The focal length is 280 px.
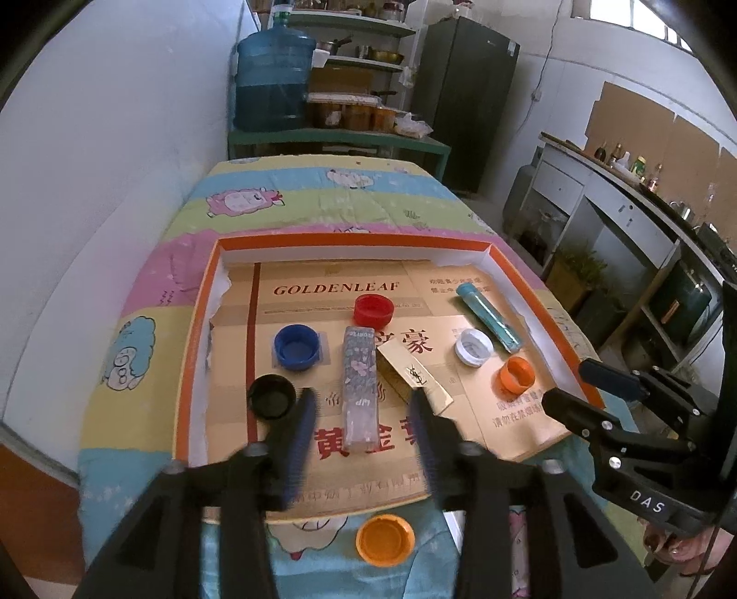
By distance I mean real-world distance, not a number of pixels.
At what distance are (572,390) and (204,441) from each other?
0.287m

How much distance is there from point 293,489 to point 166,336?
18.4 cm

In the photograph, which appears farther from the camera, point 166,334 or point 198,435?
point 166,334

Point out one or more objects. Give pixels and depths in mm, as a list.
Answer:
- white cap (472, 347): 213 mm
- gold box (412, 376): 174 mm
- floral box (359, 387): 162 mm
- black cap (272, 396): 160 mm
- teal box (488, 317): 238 mm
- cardboard tray (194, 332): 159 mm

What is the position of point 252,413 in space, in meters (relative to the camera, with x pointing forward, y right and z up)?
(0.157, -0.069, -0.056)

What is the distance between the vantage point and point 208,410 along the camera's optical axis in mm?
152

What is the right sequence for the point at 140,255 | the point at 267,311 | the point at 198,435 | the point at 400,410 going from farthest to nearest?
the point at 140,255, the point at 267,311, the point at 400,410, the point at 198,435

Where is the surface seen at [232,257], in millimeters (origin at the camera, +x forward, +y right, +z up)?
(242, -125, 61)

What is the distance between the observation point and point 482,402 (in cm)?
19.0

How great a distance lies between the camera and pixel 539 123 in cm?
139.4

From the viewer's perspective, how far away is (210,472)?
0.067 m

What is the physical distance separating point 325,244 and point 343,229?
0.075 meters

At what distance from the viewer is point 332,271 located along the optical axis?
0.865 feet

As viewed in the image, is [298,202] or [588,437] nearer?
[588,437]

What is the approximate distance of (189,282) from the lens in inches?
9.04

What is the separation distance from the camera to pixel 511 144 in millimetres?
1697

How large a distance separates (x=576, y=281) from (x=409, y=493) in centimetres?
131.4

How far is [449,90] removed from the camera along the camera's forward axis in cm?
137.2
